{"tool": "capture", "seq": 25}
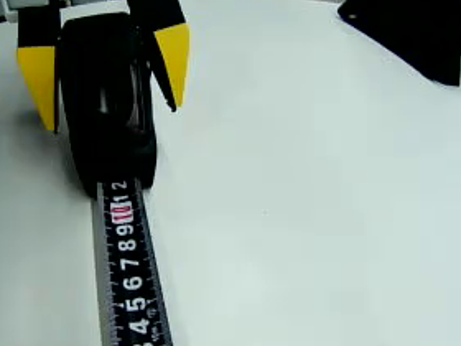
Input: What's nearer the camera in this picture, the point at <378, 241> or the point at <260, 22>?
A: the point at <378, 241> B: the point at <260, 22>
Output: A
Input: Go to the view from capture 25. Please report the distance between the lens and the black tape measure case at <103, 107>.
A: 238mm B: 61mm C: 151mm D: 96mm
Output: C
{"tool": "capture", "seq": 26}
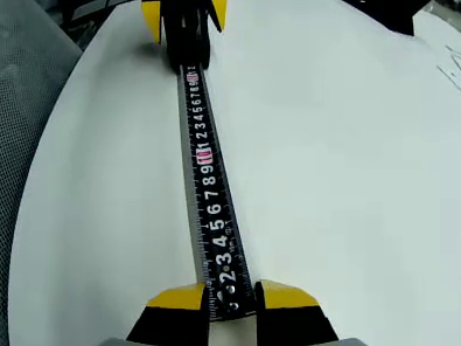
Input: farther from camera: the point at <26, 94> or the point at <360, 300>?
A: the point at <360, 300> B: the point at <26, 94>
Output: B
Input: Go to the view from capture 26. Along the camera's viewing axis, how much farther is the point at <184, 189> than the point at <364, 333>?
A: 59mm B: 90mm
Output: A
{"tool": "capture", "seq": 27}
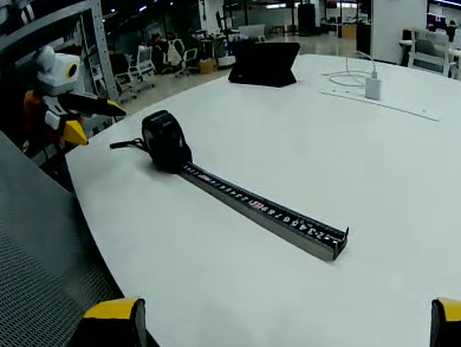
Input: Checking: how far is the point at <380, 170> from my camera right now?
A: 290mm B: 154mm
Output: A
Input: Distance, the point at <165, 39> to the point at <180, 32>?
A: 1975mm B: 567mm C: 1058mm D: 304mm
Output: B
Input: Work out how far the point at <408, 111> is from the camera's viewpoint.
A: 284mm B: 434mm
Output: B
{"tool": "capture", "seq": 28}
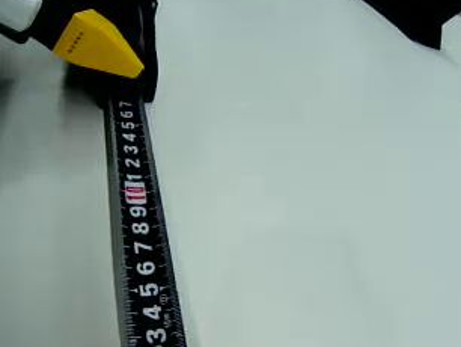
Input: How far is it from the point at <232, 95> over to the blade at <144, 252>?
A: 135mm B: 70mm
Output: A
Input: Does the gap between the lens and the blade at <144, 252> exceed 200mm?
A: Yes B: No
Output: B
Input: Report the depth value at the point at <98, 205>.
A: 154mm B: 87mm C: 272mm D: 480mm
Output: A
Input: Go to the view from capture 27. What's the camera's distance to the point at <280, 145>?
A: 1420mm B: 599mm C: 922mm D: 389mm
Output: D
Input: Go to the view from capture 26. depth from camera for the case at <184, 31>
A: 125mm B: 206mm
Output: B
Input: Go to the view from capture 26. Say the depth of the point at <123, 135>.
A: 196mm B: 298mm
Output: A
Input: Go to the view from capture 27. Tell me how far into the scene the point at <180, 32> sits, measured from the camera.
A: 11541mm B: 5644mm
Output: B
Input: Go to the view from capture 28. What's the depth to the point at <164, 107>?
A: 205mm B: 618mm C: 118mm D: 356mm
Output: A
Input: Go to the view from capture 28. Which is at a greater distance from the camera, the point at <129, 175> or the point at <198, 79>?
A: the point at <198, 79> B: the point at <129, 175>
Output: A
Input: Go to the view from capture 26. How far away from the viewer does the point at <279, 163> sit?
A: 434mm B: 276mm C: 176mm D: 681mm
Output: C
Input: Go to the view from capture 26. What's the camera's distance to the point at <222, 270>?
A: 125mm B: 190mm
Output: A
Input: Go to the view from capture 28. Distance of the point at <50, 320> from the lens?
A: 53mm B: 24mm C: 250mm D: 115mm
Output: D
